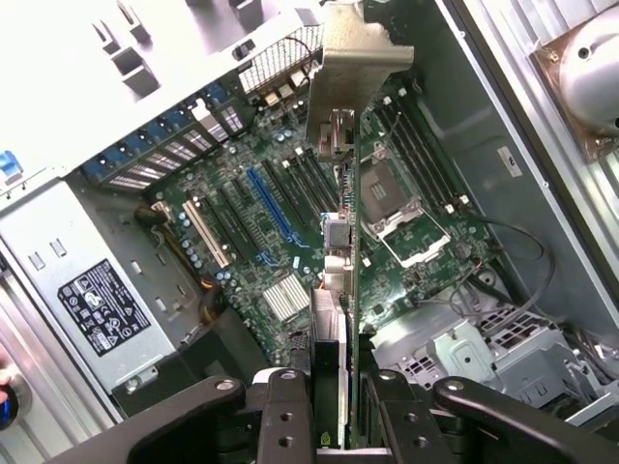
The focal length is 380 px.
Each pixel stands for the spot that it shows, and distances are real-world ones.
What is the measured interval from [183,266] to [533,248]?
1.237 feet

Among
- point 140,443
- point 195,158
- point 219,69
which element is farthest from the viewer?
point 195,158

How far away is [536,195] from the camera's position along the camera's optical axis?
1.064ft

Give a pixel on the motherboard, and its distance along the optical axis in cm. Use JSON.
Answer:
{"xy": [291, 233], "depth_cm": 43.8}

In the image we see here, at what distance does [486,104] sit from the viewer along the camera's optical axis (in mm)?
318

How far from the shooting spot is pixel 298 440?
7.5 centimetres

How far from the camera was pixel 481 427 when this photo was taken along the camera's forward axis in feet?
0.309

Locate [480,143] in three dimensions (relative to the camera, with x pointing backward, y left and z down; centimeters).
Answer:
(-36.9, -16.7, -9.1)

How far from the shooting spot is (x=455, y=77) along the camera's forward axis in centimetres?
34.2

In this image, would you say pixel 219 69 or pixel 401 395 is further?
pixel 219 69

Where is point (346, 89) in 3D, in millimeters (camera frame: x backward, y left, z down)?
(-116, -12, -45)

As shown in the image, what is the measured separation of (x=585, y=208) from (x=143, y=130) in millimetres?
536

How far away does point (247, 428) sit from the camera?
97 mm

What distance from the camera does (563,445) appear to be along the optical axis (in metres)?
0.076

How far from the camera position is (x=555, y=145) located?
489 mm

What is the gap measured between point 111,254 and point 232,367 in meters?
0.140

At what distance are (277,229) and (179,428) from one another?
0.367 meters

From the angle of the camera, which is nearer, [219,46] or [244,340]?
[244,340]

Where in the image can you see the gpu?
(338,280)
